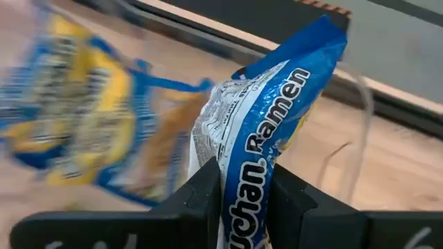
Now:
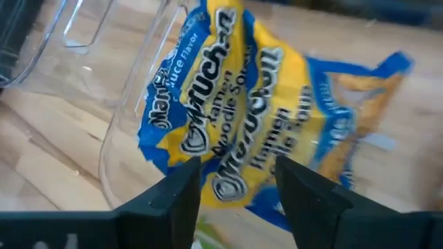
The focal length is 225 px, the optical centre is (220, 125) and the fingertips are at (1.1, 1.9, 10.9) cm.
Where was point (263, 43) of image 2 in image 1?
[98, 64]
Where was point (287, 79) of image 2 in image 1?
[111, 91]
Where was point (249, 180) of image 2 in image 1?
[84, 160]
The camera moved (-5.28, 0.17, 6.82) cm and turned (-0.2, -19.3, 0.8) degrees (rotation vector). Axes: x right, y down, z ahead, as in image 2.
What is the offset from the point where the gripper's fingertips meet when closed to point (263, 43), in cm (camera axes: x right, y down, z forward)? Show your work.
Same point in image 1: (98, 64)
Lens distortion: small
Corrected for the turn = (98, 64) rotated by (0.2, 19.3, -0.8) degrees = (183, 71)
Shift in x = 183 − 263 = -80 px
Pixels from centre = 183 − 220 = -37 px
Depth = (focal length × move right − pixels from centre × move ahead) ÷ shift = (225 × (-5.28) − (-37) × 6.82) ÷ (-80) = (-1188 − (-252.34)) ÷ (-80) = -935.66 ÷ (-80) = 11.7 cm
Right of the camera = (x − centre x) × depth ÷ focal length = (263 − 220) × 11.7 ÷ 225 = 2.2 cm
Down from the camera = (y − centre y) × depth ÷ focal length = (43 − 125) × 11.7 ÷ 225 = -4.3 cm
Offset = (right, down, depth) − fingertips = (2.2, -4.3, 11.7) − (1.1, 1.9, 10.9) = (1.1, -6.2, 0.8) cm
Between the fingers? no
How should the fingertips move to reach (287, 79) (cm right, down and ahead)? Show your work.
Same point in image 1: (111, 91)
Lens distortion: small
Corrected for the turn = (111, 91) rotated by (0.2, 19.3, -0.8) degrees = (194, 94)
Shift in x = 194 − 287 = -93 px
Pixels from centre = 194 − 220 = -26 px
Depth = (focal length × move right − pixels from centre × move ahead) ÷ shift = (225 × (-5.28) − (-26) × 6.82) ÷ (-93) = (-1188 − (-177.32)) ÷ (-93) = -1010.68 ÷ (-93) = 10.9 cm
Right of the camera = (x − centre x) × depth ÷ focal length = (287 − 220) × 10.9 ÷ 225 = 3.2 cm
Down from the camera = (y − centre y) × depth ÷ focal length = (79 − 125) × 10.9 ÷ 225 = -2.2 cm
Offset = (right, down, depth) − fingertips = (3.2, -2.2, 10.9) − (1.1, 1.9, 10.9) = (2.1, -4.1, 0.0) cm
Between the fingers? no
